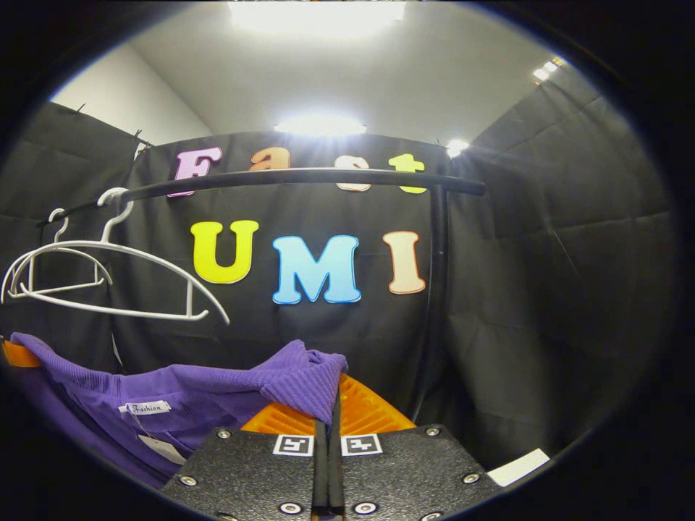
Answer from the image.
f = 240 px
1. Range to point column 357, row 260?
37.1 inches
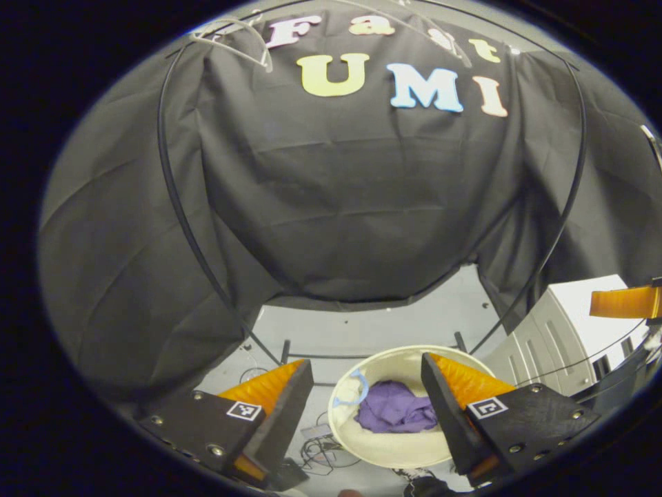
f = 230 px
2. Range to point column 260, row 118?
30.6 inches
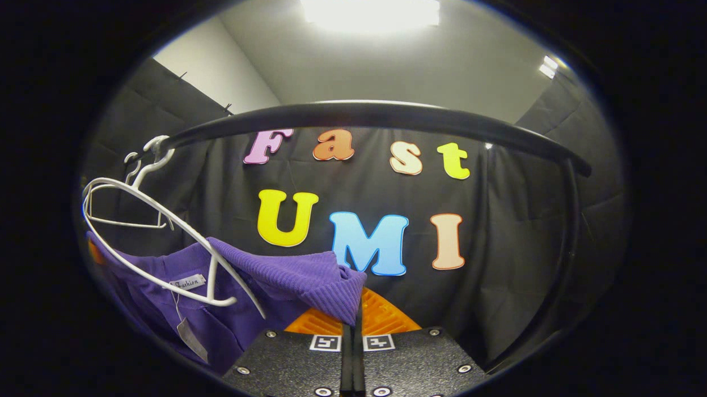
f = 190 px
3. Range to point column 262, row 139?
38.9 inches
